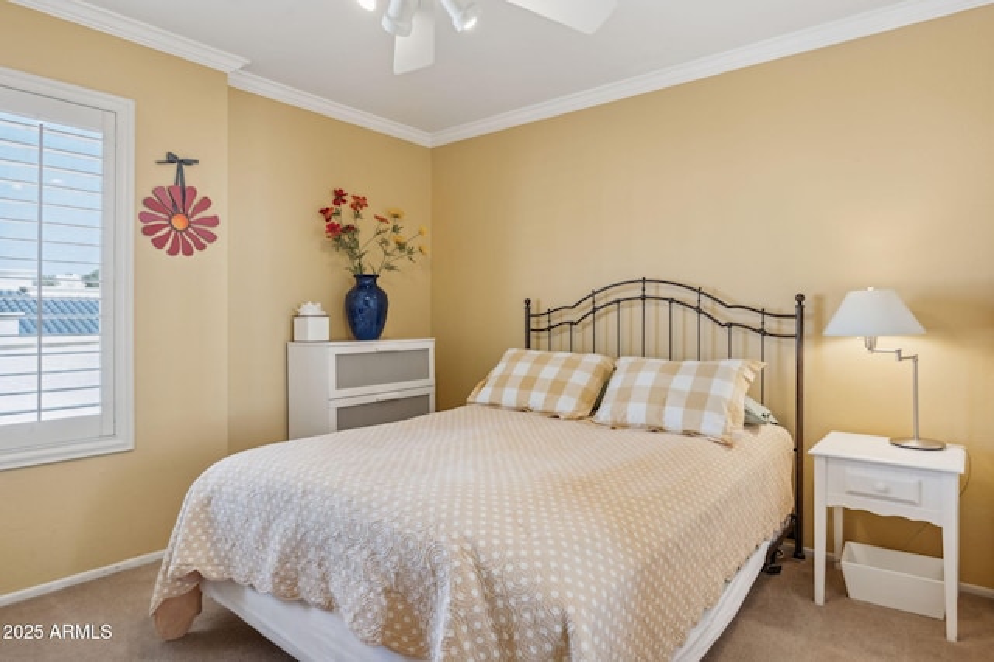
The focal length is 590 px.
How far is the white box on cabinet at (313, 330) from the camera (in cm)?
348.4
